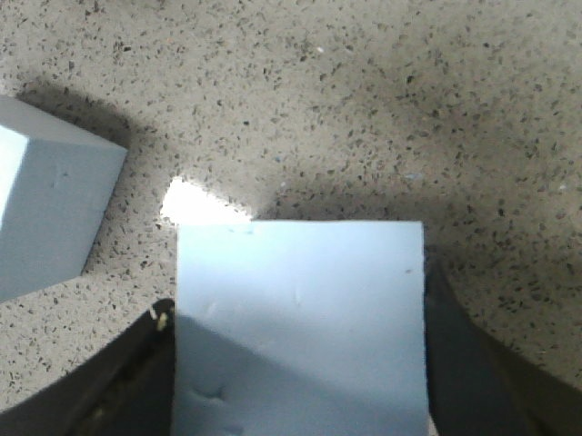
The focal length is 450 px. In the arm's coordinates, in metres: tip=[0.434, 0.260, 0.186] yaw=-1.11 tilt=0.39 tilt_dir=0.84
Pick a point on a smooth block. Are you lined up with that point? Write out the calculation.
Smooth block: pixel (59, 170)
Spot straight below the gripper: (299, 330)
Gap right in the image ≈ -0.083 m
Gap up in the image ≈ 0.047 m
Image right, in the arm's axes = (cos(yaw), sin(yaw)) = (cos(-1.11), sin(-1.11)) = (0.445, -0.896)
Image up, in the arm's axes = (-sin(yaw), cos(yaw)) = (0.896, 0.445)
Move = gap right × image right + gap up × image up = -0.083 × (0.445, -0.896) + 0.047 × (0.896, 0.445) = (0.005, 0.095) m
Goal = tip + move = (0.434, 0.260) + (0.005, 0.095) = (0.439, 0.355) m
Distance to move = √(0.005² + 0.095²) = 0.095 m
Lined up (within 0.02 m)? 0.095 ≥ 0.02, so no
